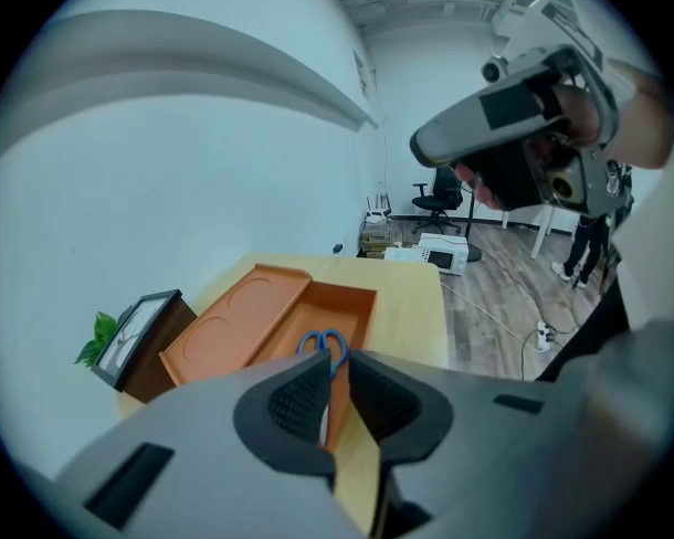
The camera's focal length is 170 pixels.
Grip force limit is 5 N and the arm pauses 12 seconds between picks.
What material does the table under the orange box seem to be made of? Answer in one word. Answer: Wood
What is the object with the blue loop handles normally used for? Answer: It is used for cutting things such as paper or tape.
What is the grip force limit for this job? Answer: 5 N
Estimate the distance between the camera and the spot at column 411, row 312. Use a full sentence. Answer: The spot at column 411, row 312 appears at a camera distance of 278 millimetres.
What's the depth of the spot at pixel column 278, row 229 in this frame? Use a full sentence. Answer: The depth of the spot at pixel column 278, row 229 is 732 millimetres.
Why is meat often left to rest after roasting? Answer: So it keeps its juices
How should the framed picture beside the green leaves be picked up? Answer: Gently, by the frame's edges
